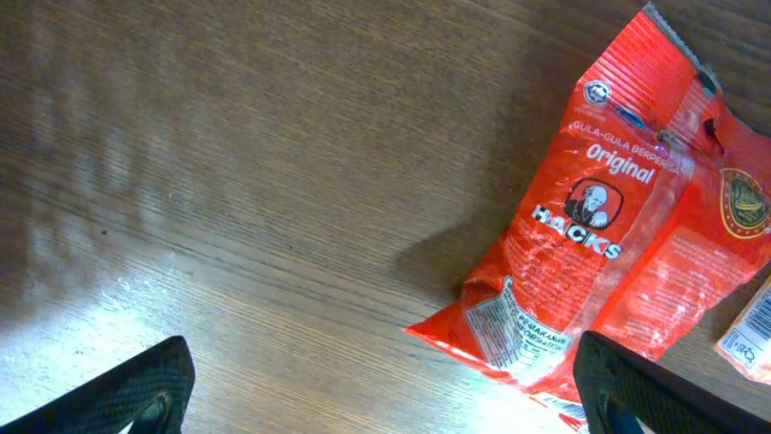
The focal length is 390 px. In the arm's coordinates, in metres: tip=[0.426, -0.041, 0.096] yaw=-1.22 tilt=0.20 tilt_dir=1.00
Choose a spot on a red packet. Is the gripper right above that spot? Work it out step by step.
Red packet: at (602, 241)
Spot straight below the gripper: (410, 224)
Error right in the picture ≈ 0.072 m
Error up in the picture ≈ 0.011 m (as if seen from straight overhead; perspective puts the point's pixel below the landing spot)
Picture right, in the arm's axes = (cos(yaw), sin(yaw)) = (cos(-1.22), sin(-1.22)) = (0.344, -0.939)
Picture up, in the arm's axes = (-sin(yaw), cos(yaw)) = (0.939, 0.344)
Move = error right * picture right + error up * picture up = 0.072 * (0.344, -0.939) + 0.011 * (0.939, 0.344) = (0.035, -0.064) m
New position = tip + move = (0.426, -0.041) + (0.035, -0.064) = (0.461, -0.105) m
Length of the move = sqrt(0.035^2 + (-0.064)^2) = 0.073 m
Lined up (within 0.02 m)? 0.073 >= 0.02, so no
